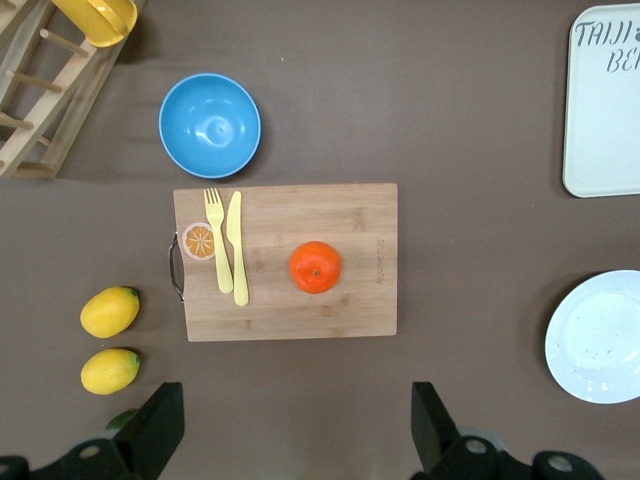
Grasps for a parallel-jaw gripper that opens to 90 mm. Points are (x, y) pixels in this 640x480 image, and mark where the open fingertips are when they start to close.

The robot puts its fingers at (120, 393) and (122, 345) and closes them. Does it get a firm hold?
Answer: Yes

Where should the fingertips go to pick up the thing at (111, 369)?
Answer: [[91, 348], [134, 386]]

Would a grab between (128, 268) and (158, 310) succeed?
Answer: No

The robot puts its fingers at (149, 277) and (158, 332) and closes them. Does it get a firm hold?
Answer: No

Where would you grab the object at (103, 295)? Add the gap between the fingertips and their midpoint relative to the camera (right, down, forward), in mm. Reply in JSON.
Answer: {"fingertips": [[96, 287], [131, 332]], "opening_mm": 84, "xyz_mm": [-314, 99, 580]}

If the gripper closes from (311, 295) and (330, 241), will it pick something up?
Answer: Yes

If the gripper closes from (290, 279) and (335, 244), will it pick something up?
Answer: Yes

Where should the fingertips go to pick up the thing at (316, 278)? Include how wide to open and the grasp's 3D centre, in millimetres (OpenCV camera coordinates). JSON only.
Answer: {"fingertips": [[284, 266], [346, 266]], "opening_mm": 90, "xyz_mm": [-12, 32, 563]}

